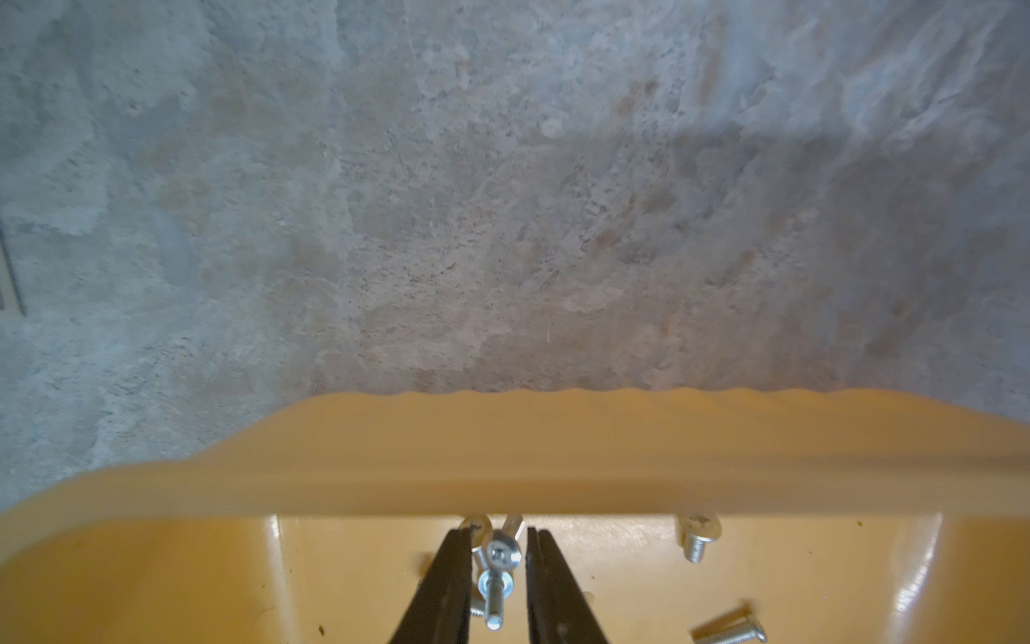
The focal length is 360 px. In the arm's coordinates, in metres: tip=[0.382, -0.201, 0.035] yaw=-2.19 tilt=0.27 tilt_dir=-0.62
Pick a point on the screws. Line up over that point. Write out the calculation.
Screws: at (501, 557)
Spot straight below the gripper: (501, 494)
Offset right in the picture ≈ 0.001 m
Offset up in the picture ≈ -0.018 m
Picture right, in the arm's axes = (cos(yaw), sin(yaw)) = (cos(-2.19), sin(-2.19)) = (-0.580, -0.814)
Picture up, in the arm's axes = (-sin(yaw), cos(yaw)) = (0.814, -0.580)
Move = offset right × picture right + offset up × picture up = 0.001 × (-0.580, -0.814) + (-0.018) × (0.814, -0.580) = (-0.015, 0.010) m
Goal = tip + move = (0.382, -0.201) + (-0.015, 0.010) = (0.367, -0.191) m
Length of the move = √((-0.015)² + 0.010²) = 0.018 m
Lined up before moving (within 0.02 m)? 0.018 < 0.02, so yes
